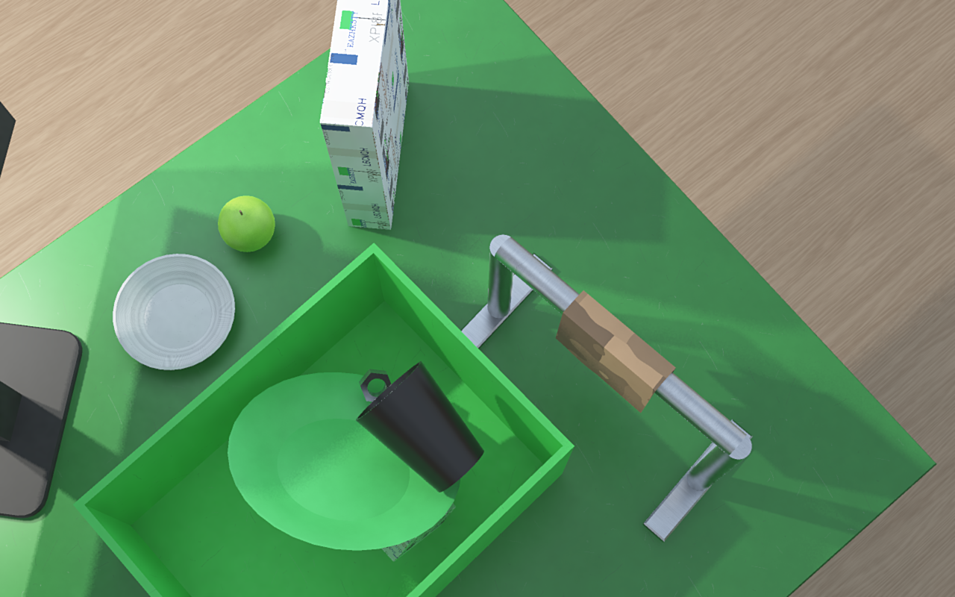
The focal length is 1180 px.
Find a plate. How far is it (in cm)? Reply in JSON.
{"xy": [174, 311], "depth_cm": 140.4}
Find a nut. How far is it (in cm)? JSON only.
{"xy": [371, 377], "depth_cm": 128.5}
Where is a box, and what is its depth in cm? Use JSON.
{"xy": [366, 107], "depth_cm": 117.8}
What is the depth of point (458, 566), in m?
1.235
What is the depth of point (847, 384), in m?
1.384
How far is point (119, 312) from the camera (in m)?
1.385
